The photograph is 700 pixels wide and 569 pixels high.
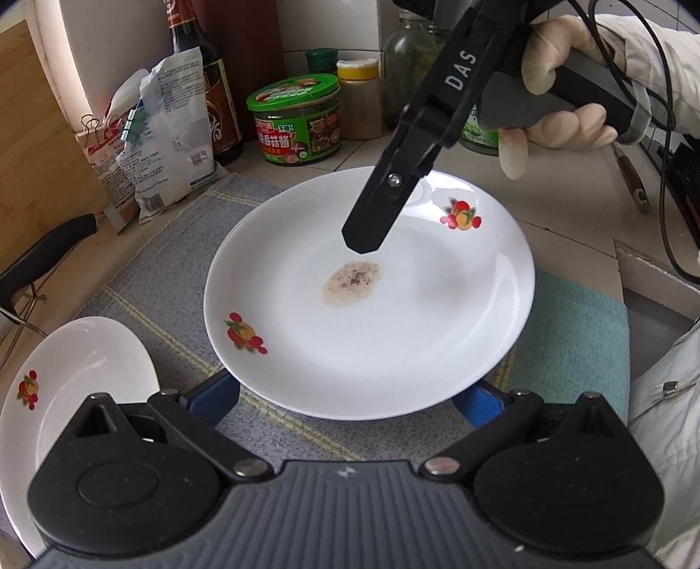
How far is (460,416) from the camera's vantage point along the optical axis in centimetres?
15.9

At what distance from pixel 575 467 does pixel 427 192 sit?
0.181 meters

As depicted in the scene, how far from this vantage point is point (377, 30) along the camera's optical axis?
298 millimetres

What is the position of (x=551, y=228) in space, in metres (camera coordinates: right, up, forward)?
(0.183, 0.056, 0.247)

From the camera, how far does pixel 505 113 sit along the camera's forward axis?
13.7cm

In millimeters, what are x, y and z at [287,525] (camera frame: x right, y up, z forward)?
(-10, -39, 44)

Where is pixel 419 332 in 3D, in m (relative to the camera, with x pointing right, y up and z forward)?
(0.037, -0.020, 0.159)

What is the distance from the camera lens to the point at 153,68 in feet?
0.741

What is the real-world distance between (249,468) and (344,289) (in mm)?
131

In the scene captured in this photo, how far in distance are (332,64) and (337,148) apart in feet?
0.366

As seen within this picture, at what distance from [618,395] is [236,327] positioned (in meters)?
0.234

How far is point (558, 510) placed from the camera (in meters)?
0.039

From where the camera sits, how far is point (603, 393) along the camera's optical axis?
0.151 m

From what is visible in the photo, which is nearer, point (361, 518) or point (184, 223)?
point (361, 518)

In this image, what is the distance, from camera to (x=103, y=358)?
178 mm

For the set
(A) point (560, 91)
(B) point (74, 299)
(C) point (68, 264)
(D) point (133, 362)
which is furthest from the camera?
(C) point (68, 264)

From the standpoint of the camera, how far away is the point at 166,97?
247mm

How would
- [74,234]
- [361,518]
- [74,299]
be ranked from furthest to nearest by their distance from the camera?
[74,299] → [74,234] → [361,518]

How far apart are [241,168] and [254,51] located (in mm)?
157

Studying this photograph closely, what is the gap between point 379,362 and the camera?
0.496 ft

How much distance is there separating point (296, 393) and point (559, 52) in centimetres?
20.2

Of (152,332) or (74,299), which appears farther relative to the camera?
(74,299)

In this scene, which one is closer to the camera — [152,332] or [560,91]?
[560,91]
